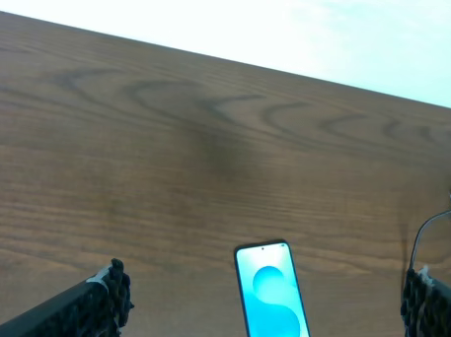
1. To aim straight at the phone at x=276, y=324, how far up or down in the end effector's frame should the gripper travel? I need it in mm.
255 down
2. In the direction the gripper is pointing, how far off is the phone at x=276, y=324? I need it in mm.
195
